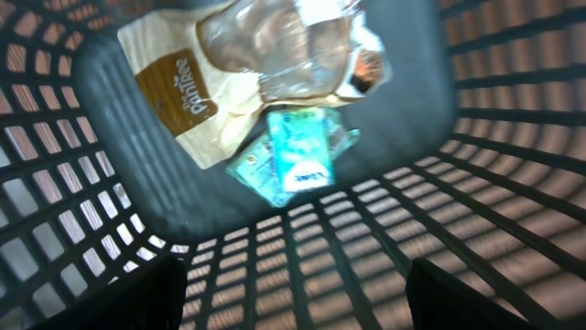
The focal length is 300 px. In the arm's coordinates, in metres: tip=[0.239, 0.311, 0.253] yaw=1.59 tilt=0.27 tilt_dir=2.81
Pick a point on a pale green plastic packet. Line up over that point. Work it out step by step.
Pale green plastic packet: pixel (251, 169)
Where the gripper would land: (274, 163)
Gap right in the picture ≈ -0.022 m
Gap up in the picture ≈ -0.010 m
Picture right, in the arm's axes = (cos(yaw), sin(yaw)) = (cos(1.59), sin(1.59)) = (-0.019, 1.000)
Picture up, in the arm's axes = (-sin(yaw), cos(yaw)) = (-1.000, -0.019)
Move = gap right * picture right + gap up * picture up = -0.022 * (-0.019, 1.000) + (-0.010) * (-1.000, -0.019) = (0.010, -0.022) m
New position = tip + move = (0.239, 0.311) + (0.010, -0.022) = (0.249, 0.289) m
Distance to move = sqrt(0.010^2 + (-0.022)^2) = 0.024 m
Lined up to begin with (within 0.02 m)? 0.024 >= 0.02, so no
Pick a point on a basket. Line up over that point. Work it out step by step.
Basket: pixel (459, 192)
Where the gripper would land: (274, 163)
Gap right in the picture ≈ 0.150 m
Gap up in the picture ≈ -0.016 m
Picture right, in the arm's axes = (cos(yaw), sin(yaw)) = (cos(1.59), sin(1.59)) = (-0.019, 1.000)
Picture up, in the arm's axes = (-sin(yaw), cos(yaw)) = (-1.000, -0.019)
Move = gap right * picture right + gap up * picture up = 0.150 * (-0.019, 1.000) + (-0.016) * (-1.000, -0.019) = (0.013, 0.150) m
New position = tip + move = (0.239, 0.311) + (0.013, 0.150) = (0.252, 0.461) m
Distance to move = sqrt(0.013^2 + 0.150^2) = 0.151 m
Lined up to begin with (within 0.02 m)? 0.151 >= 0.02, so no
